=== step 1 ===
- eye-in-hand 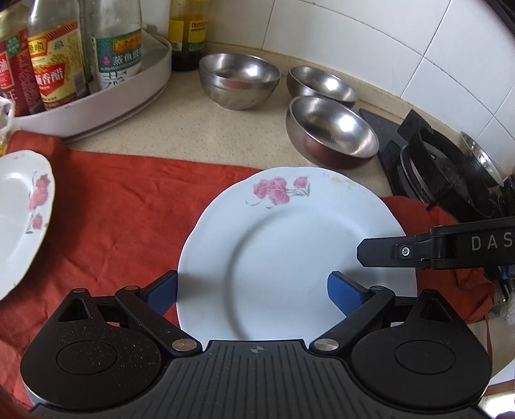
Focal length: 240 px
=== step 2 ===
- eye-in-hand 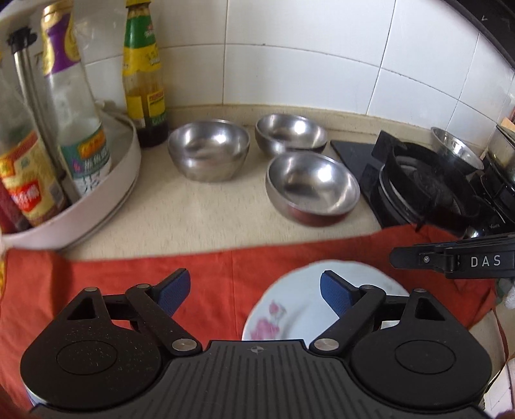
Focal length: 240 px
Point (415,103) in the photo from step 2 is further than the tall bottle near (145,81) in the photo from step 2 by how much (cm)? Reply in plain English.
The depth offset of point (415,103) in the photo from step 2 relative to the tall bottle near (145,81) in the photo from step 2 is 16 centimeters.
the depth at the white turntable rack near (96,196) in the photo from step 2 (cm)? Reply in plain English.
The white turntable rack near (96,196) in the photo from step 2 appears at a camera distance of 23 centimeters.
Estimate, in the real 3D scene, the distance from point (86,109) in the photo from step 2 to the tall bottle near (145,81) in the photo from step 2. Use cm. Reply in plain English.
Measured point to point, point (86,109) in the photo from step 2 and the tall bottle near (145,81) in the photo from step 2 are 14 centimeters apart.
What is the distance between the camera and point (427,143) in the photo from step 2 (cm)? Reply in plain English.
Measured from the camera, point (427,143) in the photo from step 2 is 52 centimeters away.
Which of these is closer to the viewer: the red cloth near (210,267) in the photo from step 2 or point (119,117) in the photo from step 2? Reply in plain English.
Out of the red cloth near (210,267) in the photo from step 2 and point (119,117) in the photo from step 2, closest to the camera is the red cloth near (210,267) in the photo from step 2.
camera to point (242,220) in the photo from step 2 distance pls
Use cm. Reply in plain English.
The depth at point (242,220) in the photo from step 2 is 29 centimeters.
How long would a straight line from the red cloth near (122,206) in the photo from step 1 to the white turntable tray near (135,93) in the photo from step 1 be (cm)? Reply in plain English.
The direct distance between the red cloth near (122,206) in the photo from step 1 and the white turntable tray near (135,93) in the photo from step 1 works out to 15 centimeters.
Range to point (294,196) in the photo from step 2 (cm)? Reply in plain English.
The depth at point (294,196) in the photo from step 2 is 28 centimeters.
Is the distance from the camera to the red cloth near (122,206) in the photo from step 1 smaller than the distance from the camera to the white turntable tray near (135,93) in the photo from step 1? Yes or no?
Yes.
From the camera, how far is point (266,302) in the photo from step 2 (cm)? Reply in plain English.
The picture puts point (266,302) in the photo from step 2 at a depth of 19 centimeters.
